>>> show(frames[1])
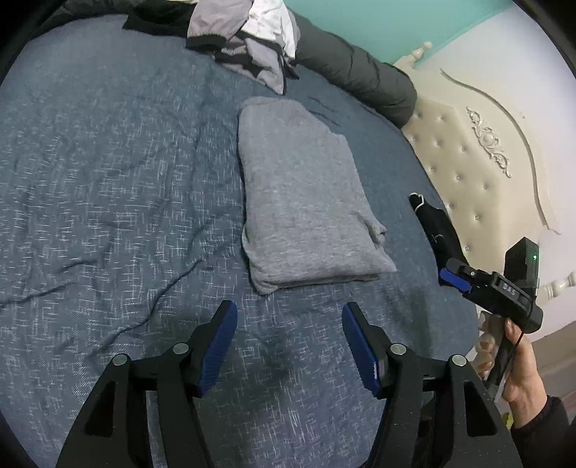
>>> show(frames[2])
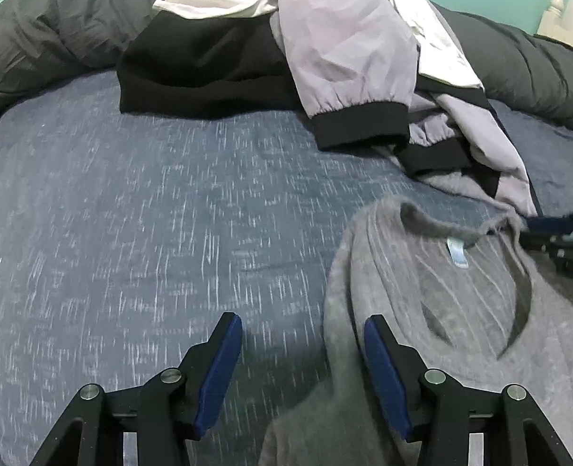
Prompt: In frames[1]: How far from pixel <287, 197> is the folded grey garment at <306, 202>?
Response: Looks like 2.9 cm.

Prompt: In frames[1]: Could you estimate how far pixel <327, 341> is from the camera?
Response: Its depth is about 26.6 cm.

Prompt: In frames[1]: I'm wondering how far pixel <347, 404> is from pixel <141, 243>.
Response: roughly 31.6 cm

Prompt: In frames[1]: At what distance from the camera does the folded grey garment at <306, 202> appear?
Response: Roughly 26.3 cm.

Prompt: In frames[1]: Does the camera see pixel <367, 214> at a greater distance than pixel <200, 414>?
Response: yes

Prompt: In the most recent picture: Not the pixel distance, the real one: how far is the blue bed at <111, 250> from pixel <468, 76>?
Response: About 40.7 cm apart.

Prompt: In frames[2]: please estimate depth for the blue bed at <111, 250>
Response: Maybe 17.3 cm.

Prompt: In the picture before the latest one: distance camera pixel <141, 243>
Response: Pixel <141, 243> sits about 18.3 cm away.

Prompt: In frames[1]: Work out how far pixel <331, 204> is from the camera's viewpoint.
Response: Depth: 29.6 cm.

